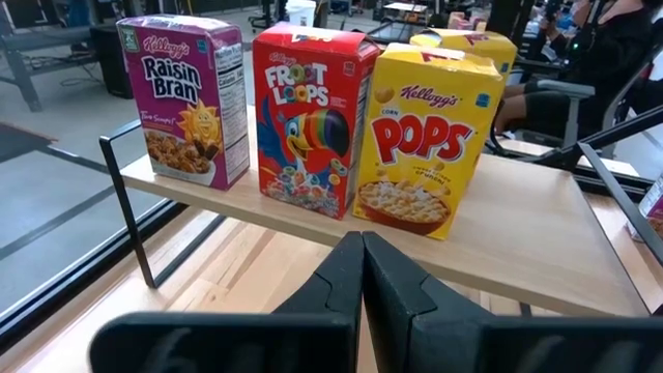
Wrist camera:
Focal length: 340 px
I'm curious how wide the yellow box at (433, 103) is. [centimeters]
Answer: 7.2 centimeters.
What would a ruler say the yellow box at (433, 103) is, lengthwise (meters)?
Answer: 0.124 meters.
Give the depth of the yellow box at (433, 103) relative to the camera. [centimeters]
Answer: 20.0 centimeters.
